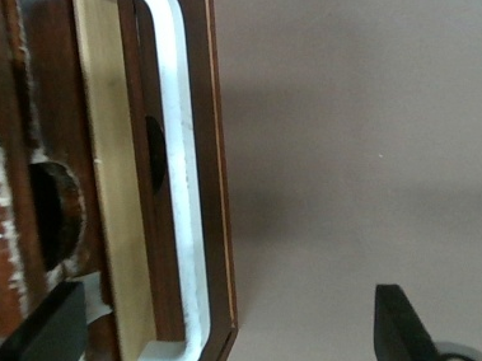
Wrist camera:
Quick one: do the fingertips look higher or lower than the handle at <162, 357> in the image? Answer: The fingertips are higher in the image.
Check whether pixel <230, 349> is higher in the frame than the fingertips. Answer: No.
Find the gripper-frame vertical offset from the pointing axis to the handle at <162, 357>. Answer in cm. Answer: It's 4.3 cm down.
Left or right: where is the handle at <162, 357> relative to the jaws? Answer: left
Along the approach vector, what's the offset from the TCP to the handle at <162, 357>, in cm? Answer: It's 4.4 cm.
